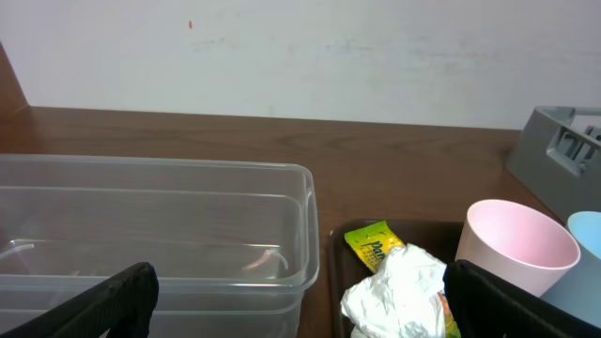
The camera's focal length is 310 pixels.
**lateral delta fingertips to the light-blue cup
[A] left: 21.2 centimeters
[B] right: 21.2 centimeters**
B

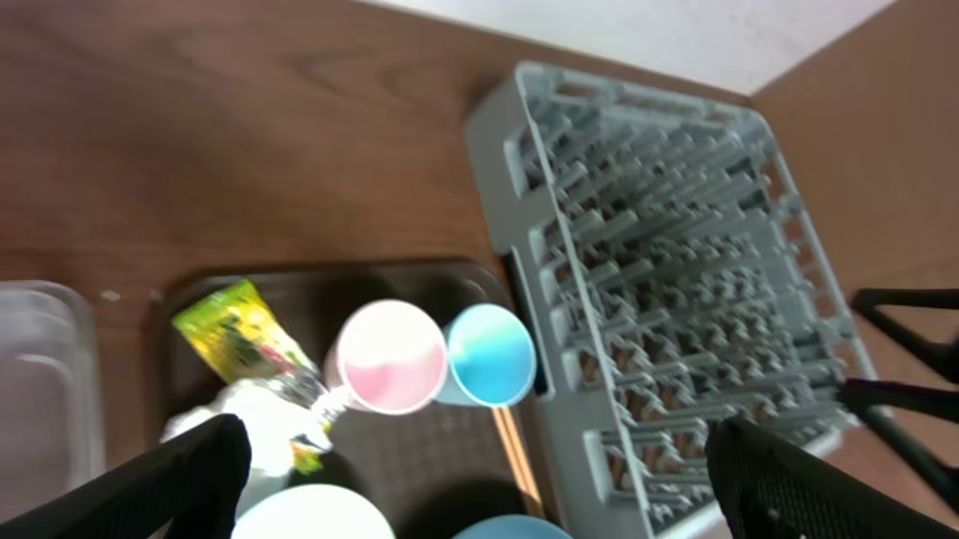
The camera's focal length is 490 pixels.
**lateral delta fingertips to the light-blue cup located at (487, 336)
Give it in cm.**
right: 0.4 centimeters

